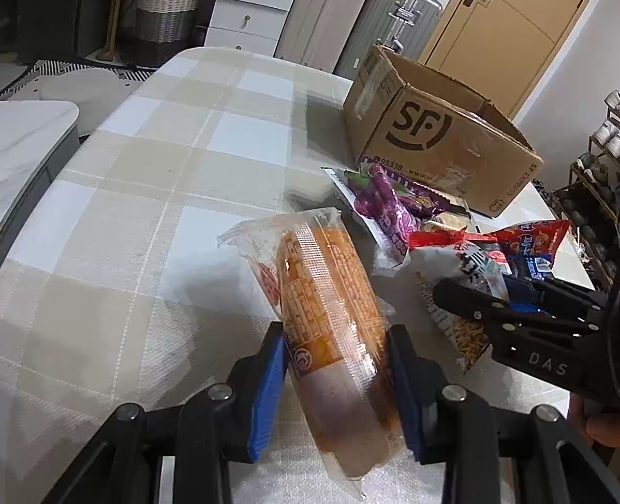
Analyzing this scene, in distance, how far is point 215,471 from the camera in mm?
50

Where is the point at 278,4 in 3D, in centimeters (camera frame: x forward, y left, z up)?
(108.6, 16.6, 108.4)

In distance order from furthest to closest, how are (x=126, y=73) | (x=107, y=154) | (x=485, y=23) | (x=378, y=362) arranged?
(x=485, y=23)
(x=126, y=73)
(x=107, y=154)
(x=378, y=362)

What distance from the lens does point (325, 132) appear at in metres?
0.35

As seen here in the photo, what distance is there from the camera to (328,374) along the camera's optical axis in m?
0.10

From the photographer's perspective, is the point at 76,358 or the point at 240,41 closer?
the point at 76,358

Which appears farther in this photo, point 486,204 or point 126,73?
point 126,73

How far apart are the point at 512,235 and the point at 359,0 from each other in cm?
133.5

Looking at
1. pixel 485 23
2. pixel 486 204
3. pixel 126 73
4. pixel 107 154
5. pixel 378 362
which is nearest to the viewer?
pixel 378 362

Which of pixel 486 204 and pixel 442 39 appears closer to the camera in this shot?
pixel 486 204

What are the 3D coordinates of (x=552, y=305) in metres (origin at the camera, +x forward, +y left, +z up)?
(0.176, -0.172, -0.039)

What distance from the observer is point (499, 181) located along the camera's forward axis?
305mm

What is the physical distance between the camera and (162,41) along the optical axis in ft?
3.84

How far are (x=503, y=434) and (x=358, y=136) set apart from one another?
304 millimetres

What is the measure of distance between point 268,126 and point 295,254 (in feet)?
0.78

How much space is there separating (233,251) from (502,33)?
7.733 feet

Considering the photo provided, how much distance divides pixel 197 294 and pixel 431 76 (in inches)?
15.29

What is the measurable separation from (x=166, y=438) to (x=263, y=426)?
1.02 inches

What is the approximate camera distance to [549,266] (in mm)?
262

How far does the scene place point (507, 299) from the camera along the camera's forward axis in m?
0.18

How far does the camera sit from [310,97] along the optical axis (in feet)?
1.32

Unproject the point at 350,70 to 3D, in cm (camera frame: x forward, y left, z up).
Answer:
(133.2, -17.5, 86.6)

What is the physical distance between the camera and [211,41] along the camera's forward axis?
1210 millimetres
